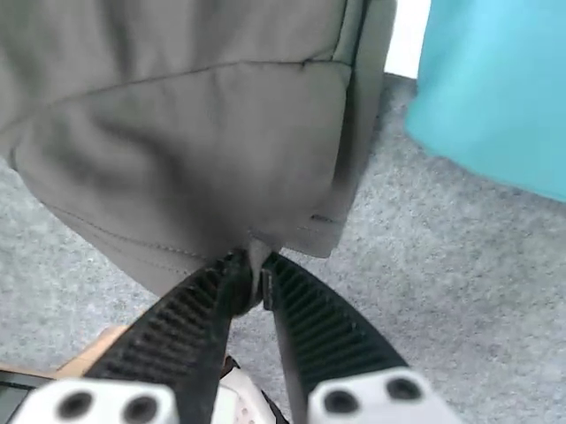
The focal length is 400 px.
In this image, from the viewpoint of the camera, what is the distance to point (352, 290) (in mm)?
195

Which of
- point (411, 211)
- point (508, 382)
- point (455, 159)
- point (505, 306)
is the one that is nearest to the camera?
point (455, 159)

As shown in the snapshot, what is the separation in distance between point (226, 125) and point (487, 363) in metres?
0.185

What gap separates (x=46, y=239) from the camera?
0.191 meters

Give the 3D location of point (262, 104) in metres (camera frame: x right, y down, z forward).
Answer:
(-0.006, -0.038, 0.147)

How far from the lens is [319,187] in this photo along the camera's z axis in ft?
0.508

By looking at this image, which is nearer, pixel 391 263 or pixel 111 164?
pixel 111 164

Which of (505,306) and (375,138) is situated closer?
(375,138)

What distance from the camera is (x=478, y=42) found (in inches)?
3.88

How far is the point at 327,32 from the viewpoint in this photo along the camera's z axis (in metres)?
0.136

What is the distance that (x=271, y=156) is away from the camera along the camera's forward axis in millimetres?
151

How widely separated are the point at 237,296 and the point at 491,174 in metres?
0.081

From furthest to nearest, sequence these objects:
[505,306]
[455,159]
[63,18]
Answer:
[505,306] → [63,18] → [455,159]

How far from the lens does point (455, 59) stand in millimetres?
103

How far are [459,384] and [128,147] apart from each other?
0.211m

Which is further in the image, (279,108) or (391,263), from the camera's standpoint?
(391,263)

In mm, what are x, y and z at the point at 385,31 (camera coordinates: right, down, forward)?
(35, -58, 132)

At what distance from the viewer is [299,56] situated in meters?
0.141

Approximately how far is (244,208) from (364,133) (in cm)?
5.5

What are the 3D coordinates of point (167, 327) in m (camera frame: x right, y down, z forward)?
(-0.026, 0.028, 0.095)

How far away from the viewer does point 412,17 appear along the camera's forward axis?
12.3cm

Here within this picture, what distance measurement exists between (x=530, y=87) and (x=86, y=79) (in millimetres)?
142

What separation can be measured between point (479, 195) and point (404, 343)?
0.293ft
